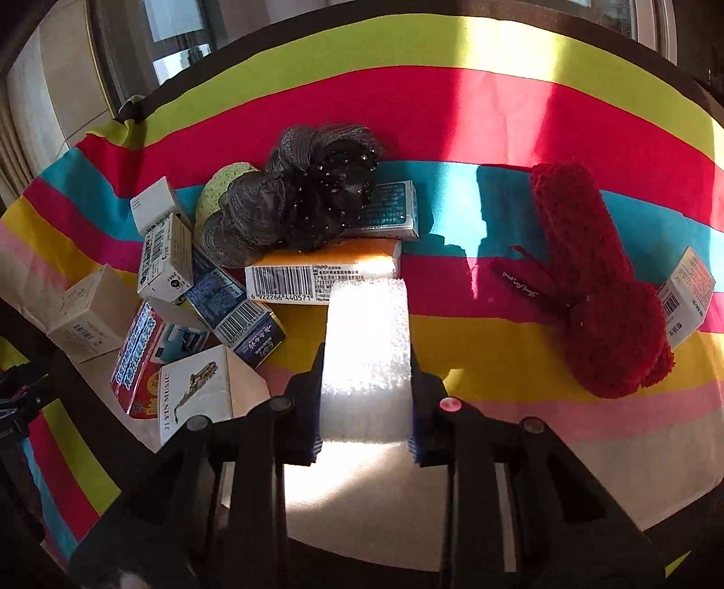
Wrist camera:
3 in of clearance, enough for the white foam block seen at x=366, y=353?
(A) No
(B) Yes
(B) Yes
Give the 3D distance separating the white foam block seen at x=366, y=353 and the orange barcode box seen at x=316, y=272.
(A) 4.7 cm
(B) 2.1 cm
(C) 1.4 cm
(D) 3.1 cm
(A) 4.7 cm
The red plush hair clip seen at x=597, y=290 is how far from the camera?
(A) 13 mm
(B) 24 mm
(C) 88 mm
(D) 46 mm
(C) 88 mm
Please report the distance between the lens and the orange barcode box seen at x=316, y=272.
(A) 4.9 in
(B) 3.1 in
(A) 4.9 in
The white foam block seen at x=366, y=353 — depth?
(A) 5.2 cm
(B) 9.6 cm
(B) 9.6 cm
